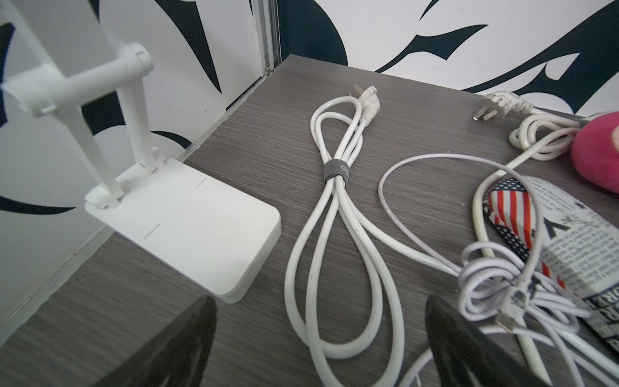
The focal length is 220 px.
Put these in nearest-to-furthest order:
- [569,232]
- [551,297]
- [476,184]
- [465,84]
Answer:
[551,297] < [569,232] < [476,184] < [465,84]

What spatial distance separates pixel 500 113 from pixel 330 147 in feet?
0.784

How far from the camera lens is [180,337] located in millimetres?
74

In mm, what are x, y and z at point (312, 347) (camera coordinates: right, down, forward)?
(-1, 83, 118)

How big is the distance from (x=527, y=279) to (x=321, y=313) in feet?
0.407

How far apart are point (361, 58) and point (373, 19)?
2.16 inches

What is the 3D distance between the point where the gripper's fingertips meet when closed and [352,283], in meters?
0.064

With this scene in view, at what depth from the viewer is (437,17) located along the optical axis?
12.43 inches

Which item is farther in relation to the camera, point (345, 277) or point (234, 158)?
point (234, 158)

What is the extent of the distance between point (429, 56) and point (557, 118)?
184 millimetres

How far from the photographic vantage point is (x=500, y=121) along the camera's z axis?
0.309 metres

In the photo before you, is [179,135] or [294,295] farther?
[179,135]

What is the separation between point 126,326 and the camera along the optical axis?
0.132 meters

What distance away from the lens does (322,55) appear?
1.293 feet

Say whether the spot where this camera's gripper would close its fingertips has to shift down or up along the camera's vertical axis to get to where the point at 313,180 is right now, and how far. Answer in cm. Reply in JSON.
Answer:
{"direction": "up", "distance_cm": 5.6}

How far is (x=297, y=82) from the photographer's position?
13.49 inches

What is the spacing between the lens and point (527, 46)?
30.9 cm

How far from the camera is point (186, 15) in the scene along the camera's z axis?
9.83 inches

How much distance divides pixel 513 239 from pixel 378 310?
0.129m

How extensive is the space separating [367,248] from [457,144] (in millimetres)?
187

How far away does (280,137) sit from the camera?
25.0 centimetres

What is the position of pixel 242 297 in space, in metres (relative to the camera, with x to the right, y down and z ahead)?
(-0.049, 0.070, 0.145)

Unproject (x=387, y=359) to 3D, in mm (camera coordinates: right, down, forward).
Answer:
(43, 96, 128)

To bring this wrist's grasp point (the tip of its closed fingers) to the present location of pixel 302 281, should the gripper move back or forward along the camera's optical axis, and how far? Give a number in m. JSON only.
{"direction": "forward", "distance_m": 0.056}

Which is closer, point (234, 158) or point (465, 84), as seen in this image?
point (234, 158)

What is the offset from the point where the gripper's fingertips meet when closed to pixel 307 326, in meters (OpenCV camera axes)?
(-0.005, 0.026, 0.030)

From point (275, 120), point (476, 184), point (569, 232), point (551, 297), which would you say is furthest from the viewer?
point (275, 120)
